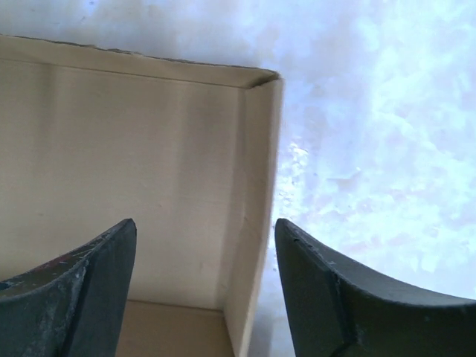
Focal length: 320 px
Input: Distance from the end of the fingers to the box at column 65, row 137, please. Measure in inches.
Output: 6.2
